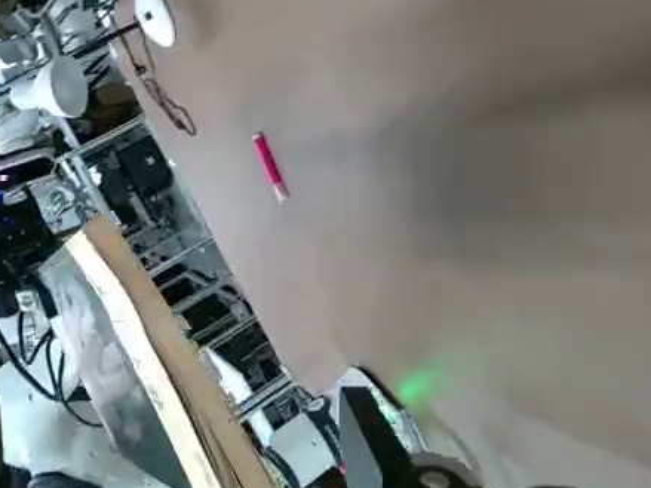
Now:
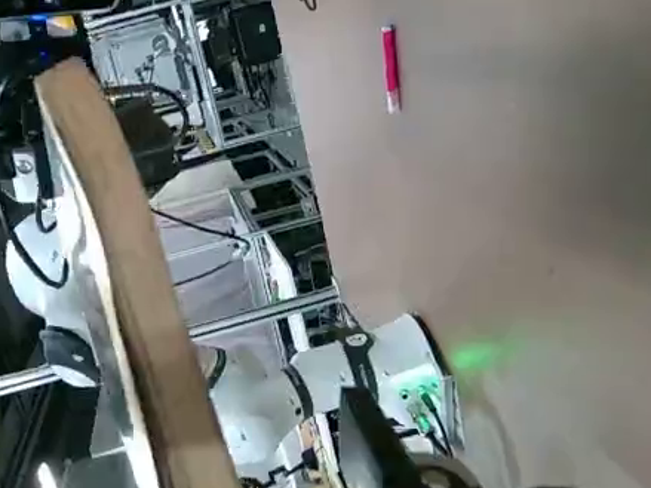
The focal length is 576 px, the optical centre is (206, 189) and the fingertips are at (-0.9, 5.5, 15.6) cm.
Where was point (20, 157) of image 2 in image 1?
[21, 295]
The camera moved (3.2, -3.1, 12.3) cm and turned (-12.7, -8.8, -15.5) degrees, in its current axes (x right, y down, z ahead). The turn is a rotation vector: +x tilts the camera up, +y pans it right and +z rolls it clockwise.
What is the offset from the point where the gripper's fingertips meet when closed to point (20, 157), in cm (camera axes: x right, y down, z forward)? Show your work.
Same point in image 1: (21, 295)
Lens distortion: small
Corrected for the turn = (21, 295) rotated by (12.7, 8.8, 15.5) degrees = (111, 127)
Parallax in x = 111 - 20 = 91 px
Pixels from centre = 111 - 206 = -95 px
Depth = (focal length × move right - pixels from centre × move ahead) / parallax = (576 × 3.2 - (-95) × 12.3) / 91 = (1843.2 - (-1168.5)) / 91 = 3011.7 / 91 = 33.1 cm
Right of the camera = (x - centre x) × depth / focal length = (20 - 206) × 33.1 / 576 = -10.7 cm
Down from the camera = (y - centre y) × depth / focal length = (157 - 189) × 33.1 / 576 = -1.8 cm
Offset = (right, down, depth) - fingertips = (-10.7, -1.8, 33.1) - (-0.9, 5.5, 15.6) = (-9.8, -7.3, 17.5) cm
Would closing now pinch that exact spot? no
